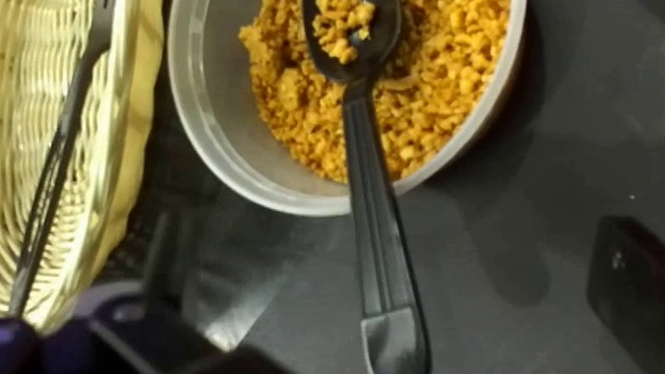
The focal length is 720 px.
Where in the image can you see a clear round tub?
(226, 7)

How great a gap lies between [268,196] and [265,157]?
0.092 ft

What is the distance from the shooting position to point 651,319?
144 mm

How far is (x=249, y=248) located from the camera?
0.274m

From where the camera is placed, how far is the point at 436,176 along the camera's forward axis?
0.238 metres

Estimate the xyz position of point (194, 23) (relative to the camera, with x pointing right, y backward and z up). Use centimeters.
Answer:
(-4.9, -24.8, 5.8)

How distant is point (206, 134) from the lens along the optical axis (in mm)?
237

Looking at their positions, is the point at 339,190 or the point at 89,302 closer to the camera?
the point at 339,190

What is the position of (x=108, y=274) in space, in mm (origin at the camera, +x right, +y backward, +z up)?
(-98, -308, -38)

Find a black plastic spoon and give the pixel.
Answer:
(377, 233)

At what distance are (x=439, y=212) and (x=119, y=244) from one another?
0.145 metres

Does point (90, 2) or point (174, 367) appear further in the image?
point (90, 2)

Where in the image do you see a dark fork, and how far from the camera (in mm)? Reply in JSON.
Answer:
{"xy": [75, 97], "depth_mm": 288}

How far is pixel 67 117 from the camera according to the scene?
0.285 m

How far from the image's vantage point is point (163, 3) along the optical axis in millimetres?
302

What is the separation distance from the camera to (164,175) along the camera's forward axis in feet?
0.973

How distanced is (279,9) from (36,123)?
0.470 feet

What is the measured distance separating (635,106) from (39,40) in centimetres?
25.8

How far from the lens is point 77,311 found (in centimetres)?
31.0

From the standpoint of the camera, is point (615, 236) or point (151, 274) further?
point (151, 274)
